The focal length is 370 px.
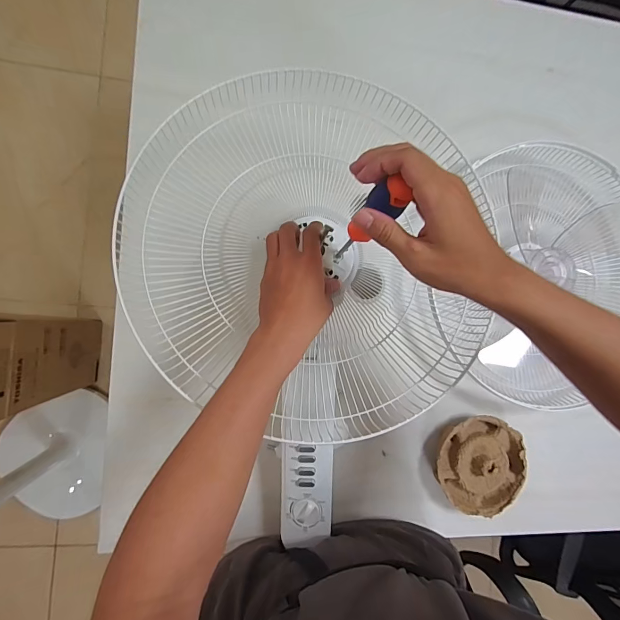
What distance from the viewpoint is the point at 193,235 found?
1.475ft

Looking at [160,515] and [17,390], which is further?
[17,390]

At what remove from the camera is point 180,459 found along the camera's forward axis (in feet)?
1.023

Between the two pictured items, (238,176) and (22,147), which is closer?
(238,176)

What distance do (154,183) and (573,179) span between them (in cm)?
71.2

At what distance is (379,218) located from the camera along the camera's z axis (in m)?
0.297

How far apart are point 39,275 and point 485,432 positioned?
1.397 meters

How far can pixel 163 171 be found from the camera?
43.5cm

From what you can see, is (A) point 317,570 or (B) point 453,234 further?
(A) point 317,570

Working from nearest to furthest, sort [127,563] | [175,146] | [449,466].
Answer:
[127,563]
[175,146]
[449,466]

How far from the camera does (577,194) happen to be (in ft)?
2.274

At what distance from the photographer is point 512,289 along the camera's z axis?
288 millimetres

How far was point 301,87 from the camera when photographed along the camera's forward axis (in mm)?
469

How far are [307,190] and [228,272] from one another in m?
0.149

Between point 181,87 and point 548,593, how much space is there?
138.2 cm

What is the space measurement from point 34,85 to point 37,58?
0.263 ft

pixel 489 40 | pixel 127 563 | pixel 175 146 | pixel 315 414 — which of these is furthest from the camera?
pixel 489 40

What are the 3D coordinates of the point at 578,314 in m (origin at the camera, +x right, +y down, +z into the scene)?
(0.214, 0.003, 0.293)

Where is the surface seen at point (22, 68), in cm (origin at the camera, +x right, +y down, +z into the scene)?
(-92.9, -78.1, 119.2)

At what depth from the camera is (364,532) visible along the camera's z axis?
50.8 centimetres

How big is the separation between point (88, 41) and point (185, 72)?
84.9cm

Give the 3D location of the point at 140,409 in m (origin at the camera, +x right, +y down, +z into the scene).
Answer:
(-0.263, 0.155, 0.574)

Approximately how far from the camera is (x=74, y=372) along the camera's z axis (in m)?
1.048
